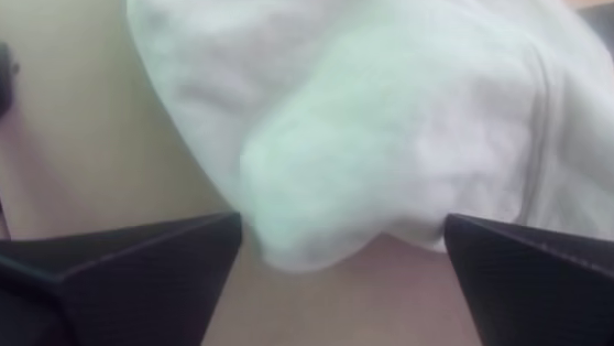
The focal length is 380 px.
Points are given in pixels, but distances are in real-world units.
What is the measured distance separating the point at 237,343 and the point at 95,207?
0.305ft

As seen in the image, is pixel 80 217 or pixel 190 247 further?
pixel 80 217

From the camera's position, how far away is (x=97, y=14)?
157 mm

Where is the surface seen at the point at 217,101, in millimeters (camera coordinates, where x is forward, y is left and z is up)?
(111, 27, 21)

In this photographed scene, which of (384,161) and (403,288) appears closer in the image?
(384,161)

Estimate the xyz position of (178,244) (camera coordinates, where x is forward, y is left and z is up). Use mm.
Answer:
(80, 28, -16)

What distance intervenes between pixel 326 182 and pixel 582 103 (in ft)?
0.294

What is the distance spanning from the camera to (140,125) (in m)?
0.157

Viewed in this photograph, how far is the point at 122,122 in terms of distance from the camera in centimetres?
15.9

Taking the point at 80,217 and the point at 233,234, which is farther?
the point at 80,217

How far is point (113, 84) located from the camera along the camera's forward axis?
15.8 centimetres

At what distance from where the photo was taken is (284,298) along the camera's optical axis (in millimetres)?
154

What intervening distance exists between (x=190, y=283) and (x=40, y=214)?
15.2 centimetres

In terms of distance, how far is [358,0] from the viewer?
10.4cm

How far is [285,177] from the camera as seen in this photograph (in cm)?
10.4

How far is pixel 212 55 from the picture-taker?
106 millimetres
